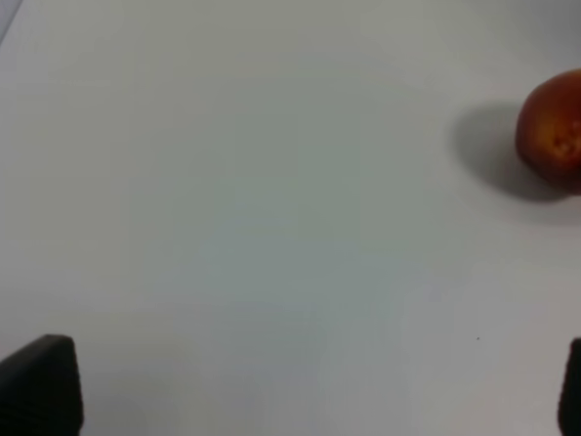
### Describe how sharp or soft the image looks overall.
Slightly soft and low-resolution

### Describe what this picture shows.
A shiny, rounded reddish-brown object sits at the right edge of a plain pale surface, with dark gripper tips at the lower corners.

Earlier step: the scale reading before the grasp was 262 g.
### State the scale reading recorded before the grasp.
The scale read 262 g before the grasp.

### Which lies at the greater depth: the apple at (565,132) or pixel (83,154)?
From the camera's viewpoint, the farther of the apple at (565,132) and pixel (83,154) is pixel (83,154).

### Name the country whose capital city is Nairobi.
Kenya

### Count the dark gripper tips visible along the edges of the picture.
There are two dark gripper tips.

